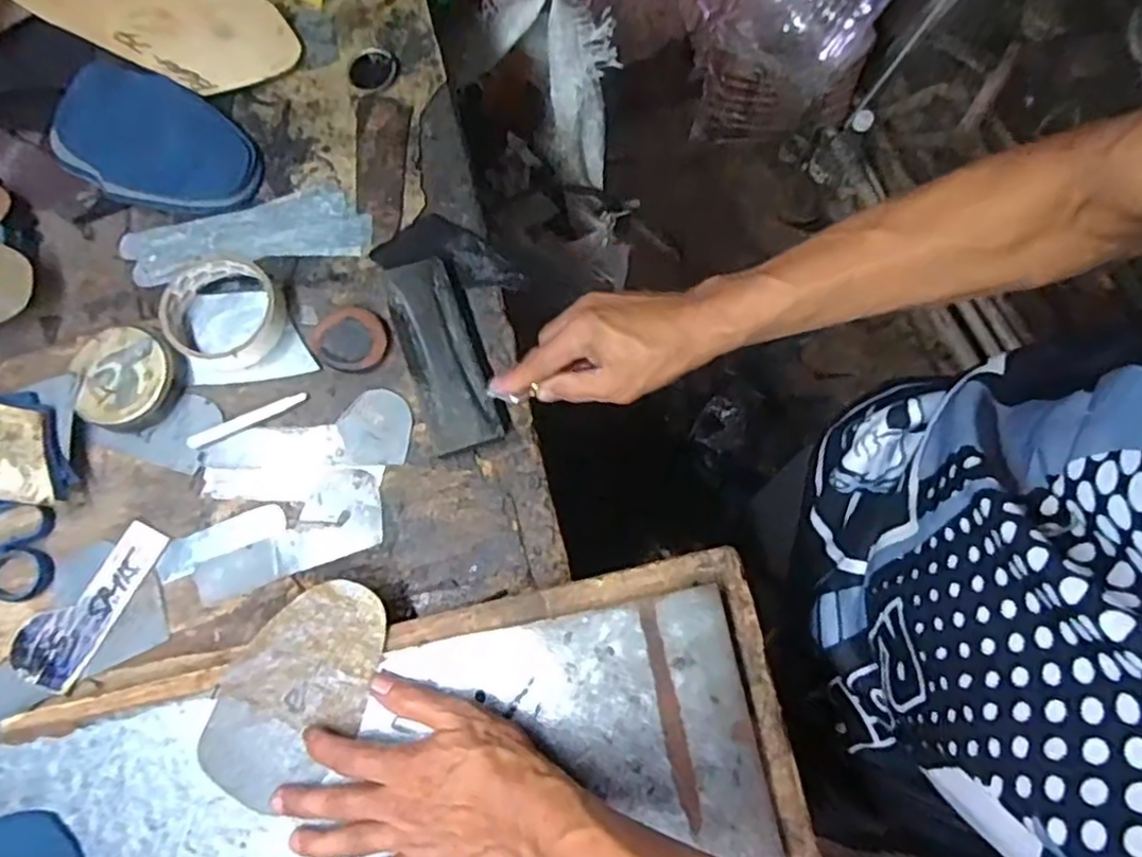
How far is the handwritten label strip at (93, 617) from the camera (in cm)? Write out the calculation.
Endpoints: (168, 536), (24, 679)
Physical size ~ 14.3 cm
Apparent size = sqrt((168 - 24)**2 + (679 - 536)**2) = 203 px
Focal length ~ 710 px
Distance = focal length * physical size / apparent size = 710 * 14.3 / 203 = 50.0 cm
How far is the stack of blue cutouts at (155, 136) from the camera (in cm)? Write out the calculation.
Endpoints: (61, 98), (256, 194)
Physical size ~ 18.0 cm
Apparent size = sqrt((256 - 61)**2 + (194 - 98)**2) = 217 px
Distance = focal length * physical size / apparent size = 710 * 18.0 / 217 = 58.9 cm
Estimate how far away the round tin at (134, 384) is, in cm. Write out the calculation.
Endpoints: (69, 369), (185, 369)
Physical size ~ 8.6 cm
Apparent size = 185 - 69 = 116 px
Distance = focal length * physical size / apparent size = 710 * 8.6 / 116 = 52.6 cm
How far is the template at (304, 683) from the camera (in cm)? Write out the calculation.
Endpoints: (370, 588), (230, 795)
Physical size ~ 16.2 cm
Apparent size = sqrt((370 - 230)**2 + (795 - 588)**2) = 250 px
Distance = focal length * physical size / apparent size = 710 * 16.2 / 250 = 46.0 cm
